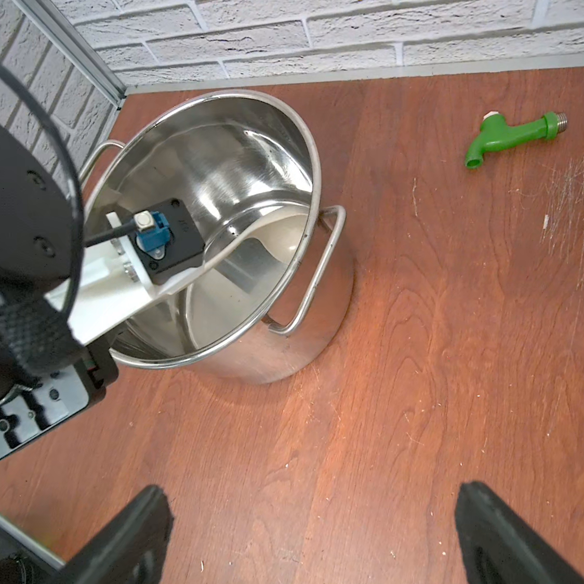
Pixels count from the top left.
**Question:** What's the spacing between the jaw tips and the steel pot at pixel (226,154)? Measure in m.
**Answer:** 0.422 m from the fingertips.

